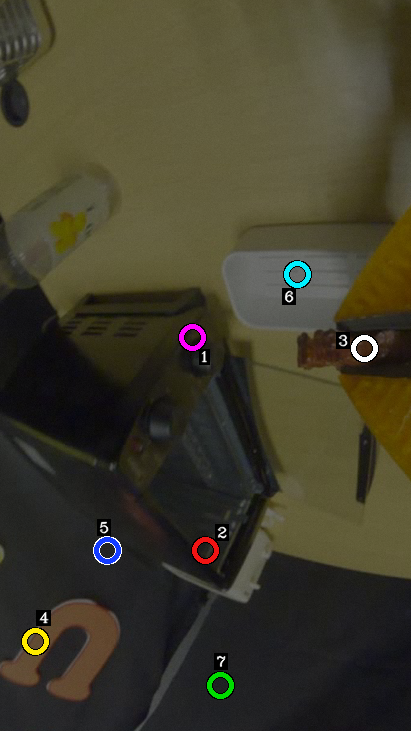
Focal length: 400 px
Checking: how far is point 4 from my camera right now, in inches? 24.3in.
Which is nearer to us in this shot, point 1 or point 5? Point 1.
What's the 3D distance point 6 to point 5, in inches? 31.0in.
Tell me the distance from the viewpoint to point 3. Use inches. 4.8in.
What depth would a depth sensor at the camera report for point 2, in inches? 18.9in.
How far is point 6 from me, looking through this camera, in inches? 11.1in.
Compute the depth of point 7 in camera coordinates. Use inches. 31.0in.
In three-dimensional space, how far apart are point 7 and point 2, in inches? 27.3in.
